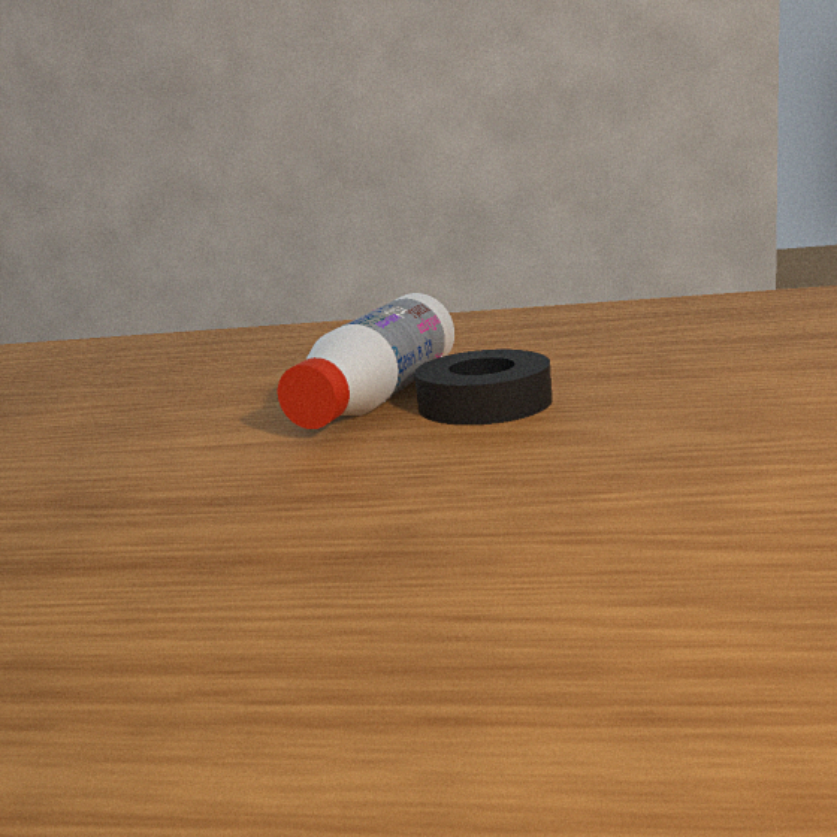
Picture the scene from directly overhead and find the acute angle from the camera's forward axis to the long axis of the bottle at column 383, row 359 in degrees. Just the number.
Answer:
25
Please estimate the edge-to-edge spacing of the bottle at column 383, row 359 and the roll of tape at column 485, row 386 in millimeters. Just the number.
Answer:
6
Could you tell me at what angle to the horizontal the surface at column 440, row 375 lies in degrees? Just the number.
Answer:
0
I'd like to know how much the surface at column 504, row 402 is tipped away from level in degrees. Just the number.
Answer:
90
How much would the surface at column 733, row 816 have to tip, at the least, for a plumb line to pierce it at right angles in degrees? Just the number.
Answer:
0
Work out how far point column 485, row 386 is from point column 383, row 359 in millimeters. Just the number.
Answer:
54
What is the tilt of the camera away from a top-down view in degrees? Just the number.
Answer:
73
